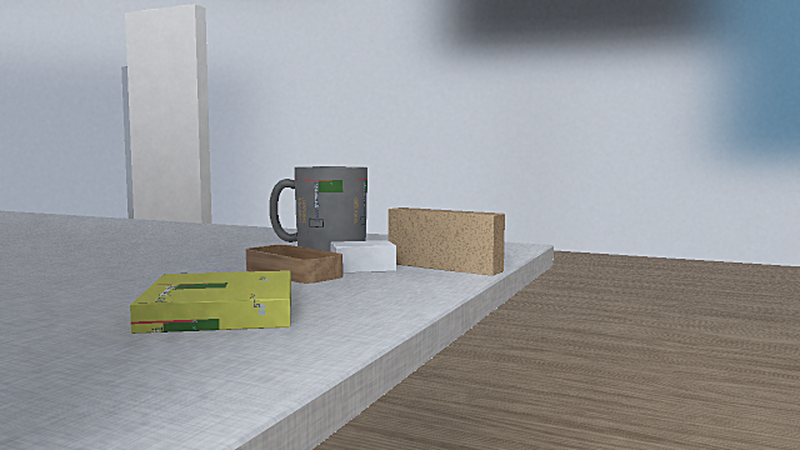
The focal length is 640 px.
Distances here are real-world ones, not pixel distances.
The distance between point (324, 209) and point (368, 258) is 7.9 centimeters.
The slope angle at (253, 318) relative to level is 90°.
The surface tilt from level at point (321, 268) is 90°.
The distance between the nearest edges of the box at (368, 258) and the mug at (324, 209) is 0.8 centimeters.
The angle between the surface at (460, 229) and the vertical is 0°.
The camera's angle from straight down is 84°.
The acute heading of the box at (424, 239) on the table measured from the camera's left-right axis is 33°.
